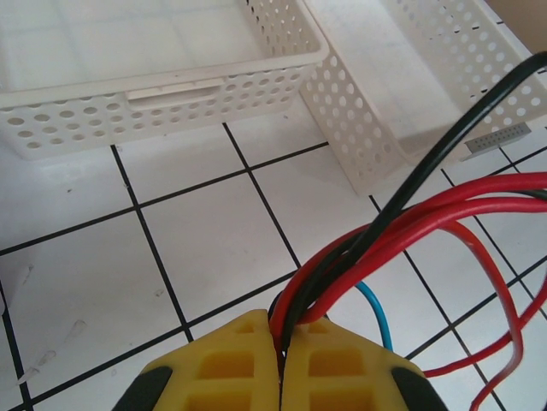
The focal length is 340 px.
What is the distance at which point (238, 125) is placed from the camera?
0.32 metres

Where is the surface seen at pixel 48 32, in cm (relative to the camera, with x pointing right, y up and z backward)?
(-20.6, 16.1, -30.9)

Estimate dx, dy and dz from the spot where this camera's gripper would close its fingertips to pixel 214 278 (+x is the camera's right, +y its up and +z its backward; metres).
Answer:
(-0.045, -0.020, -0.165)

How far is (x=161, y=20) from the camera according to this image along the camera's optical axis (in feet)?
1.14

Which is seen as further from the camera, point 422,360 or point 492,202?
point 422,360

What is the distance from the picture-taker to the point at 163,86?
0.747ft

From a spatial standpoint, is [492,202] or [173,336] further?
[173,336]

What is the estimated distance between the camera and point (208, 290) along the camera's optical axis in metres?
0.25

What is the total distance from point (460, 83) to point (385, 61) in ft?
0.30

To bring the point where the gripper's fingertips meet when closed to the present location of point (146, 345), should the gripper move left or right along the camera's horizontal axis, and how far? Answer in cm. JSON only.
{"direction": "left", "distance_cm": 8.7}

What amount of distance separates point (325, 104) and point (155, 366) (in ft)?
0.95

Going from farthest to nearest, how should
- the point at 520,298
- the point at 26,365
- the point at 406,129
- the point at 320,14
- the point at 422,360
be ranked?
1. the point at 320,14
2. the point at 406,129
3. the point at 520,298
4. the point at 422,360
5. the point at 26,365

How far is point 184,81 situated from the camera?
0.23 meters

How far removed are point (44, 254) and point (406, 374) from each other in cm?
25.6

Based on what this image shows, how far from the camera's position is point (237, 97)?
0.28 metres

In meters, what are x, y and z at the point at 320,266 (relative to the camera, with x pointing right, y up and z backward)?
(0.011, -0.013, -0.074)

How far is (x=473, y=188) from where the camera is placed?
0.07m

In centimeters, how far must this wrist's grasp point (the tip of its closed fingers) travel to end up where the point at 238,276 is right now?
17.3

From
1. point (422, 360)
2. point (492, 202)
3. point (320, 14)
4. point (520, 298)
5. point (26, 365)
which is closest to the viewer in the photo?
point (492, 202)

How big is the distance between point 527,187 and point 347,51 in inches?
14.71

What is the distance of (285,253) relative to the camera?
0.919 feet

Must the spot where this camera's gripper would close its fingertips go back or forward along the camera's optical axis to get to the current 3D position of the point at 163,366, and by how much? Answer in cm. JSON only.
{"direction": "back", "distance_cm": 2.9}

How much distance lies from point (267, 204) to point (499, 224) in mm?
248

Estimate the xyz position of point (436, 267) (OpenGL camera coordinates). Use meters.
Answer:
(0.151, -0.055, -0.310)

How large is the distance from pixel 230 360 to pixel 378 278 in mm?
244

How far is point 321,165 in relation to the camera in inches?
12.77
